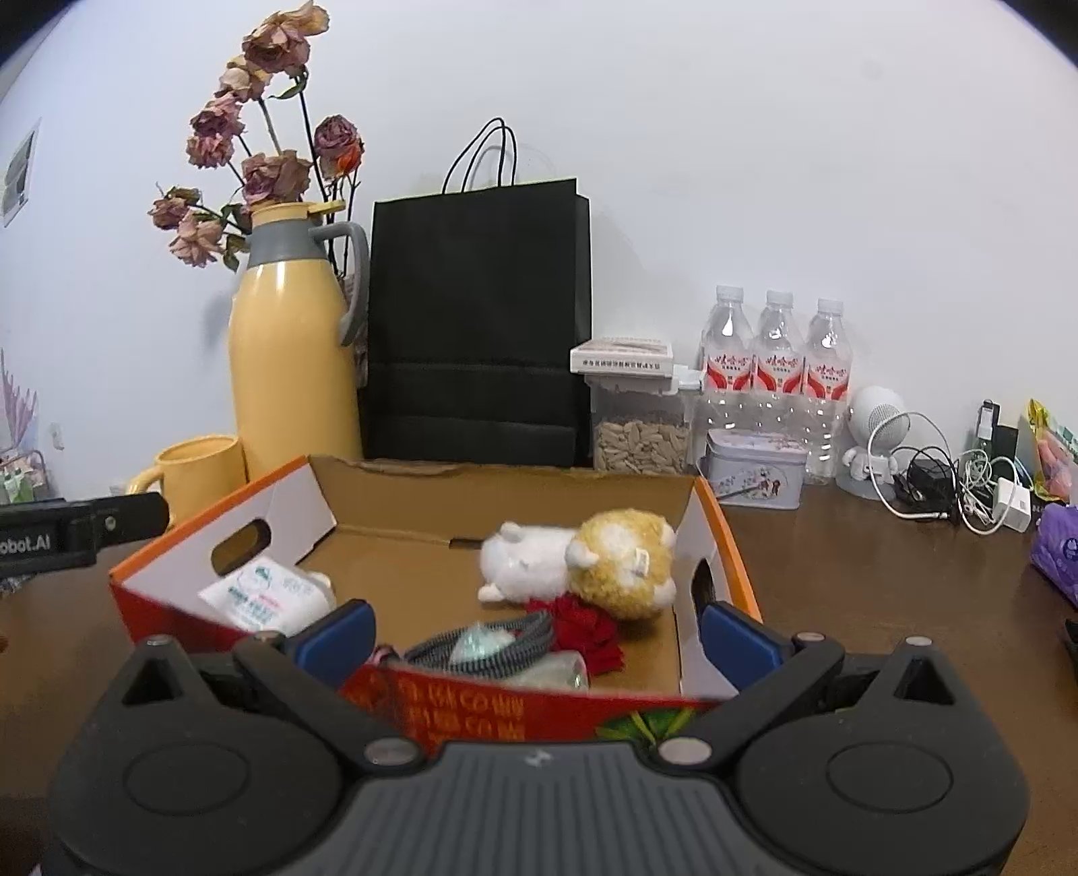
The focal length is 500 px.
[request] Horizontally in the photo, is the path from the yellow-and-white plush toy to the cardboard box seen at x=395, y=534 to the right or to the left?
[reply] Left.
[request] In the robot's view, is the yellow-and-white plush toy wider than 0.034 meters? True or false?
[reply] True.
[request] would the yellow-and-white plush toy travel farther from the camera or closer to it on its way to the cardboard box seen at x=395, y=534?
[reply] Farther.
